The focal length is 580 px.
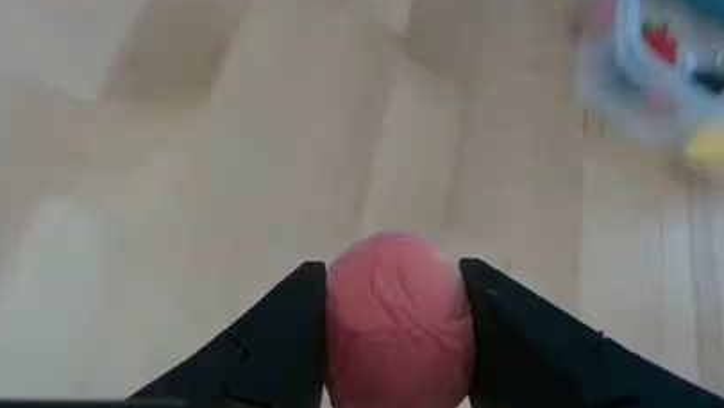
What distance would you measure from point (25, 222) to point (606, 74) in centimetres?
34.3

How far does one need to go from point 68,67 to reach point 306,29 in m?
0.132

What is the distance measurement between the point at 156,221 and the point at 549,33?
31.5 cm

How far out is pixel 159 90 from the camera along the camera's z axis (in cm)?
27.8

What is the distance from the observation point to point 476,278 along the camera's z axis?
0.093 meters

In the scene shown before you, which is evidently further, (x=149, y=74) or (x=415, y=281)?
(x=149, y=74)

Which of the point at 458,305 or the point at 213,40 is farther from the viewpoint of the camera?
the point at 213,40

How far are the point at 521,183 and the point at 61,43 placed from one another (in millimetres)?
267

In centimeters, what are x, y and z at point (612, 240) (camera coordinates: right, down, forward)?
(15.9, 2.3, 37.9)

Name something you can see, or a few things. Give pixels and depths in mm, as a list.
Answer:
- pink-red ball (399, 333): 96 mm

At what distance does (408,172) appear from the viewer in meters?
0.327

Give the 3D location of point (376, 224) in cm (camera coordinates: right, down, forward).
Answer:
(0.7, 1.0, 30.6)

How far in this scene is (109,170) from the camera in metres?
0.254

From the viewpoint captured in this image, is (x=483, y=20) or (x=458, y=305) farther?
(x=483, y=20)

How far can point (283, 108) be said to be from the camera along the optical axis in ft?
1.003

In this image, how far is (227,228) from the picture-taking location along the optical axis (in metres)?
0.269

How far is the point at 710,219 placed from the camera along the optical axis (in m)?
0.432

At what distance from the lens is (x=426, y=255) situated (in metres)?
0.106
